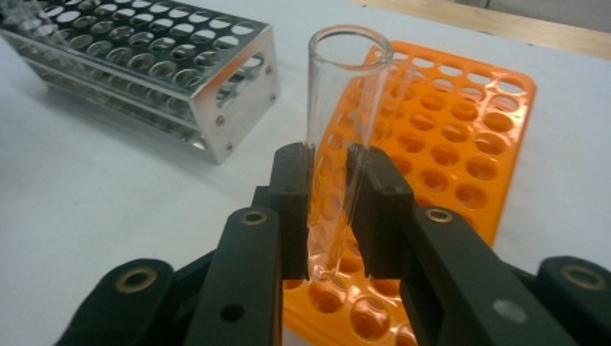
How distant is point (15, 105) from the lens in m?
0.328

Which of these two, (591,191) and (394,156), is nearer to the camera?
(394,156)

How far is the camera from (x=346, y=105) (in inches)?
2.84

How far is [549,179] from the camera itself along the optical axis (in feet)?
0.790

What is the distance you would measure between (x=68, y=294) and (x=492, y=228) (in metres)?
0.267

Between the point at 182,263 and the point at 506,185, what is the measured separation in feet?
0.701

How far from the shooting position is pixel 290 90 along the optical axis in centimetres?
31.9

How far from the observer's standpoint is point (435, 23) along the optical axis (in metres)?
0.376

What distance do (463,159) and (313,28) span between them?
0.271 meters

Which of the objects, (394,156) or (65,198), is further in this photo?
(65,198)

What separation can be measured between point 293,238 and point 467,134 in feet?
0.577

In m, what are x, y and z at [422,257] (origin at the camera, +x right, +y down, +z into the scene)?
(0.025, 0.018, 0.067)

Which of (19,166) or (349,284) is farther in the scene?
(19,166)

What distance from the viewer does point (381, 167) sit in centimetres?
8.7

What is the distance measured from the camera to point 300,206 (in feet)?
0.253

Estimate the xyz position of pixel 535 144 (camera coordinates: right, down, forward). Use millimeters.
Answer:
(194, -23, 262)

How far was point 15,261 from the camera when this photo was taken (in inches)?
8.83

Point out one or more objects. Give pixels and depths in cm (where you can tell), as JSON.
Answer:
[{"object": "orange rack", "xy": [460, 144], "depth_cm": 20.3}, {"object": "clear glass test tube", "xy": [339, 144]}]
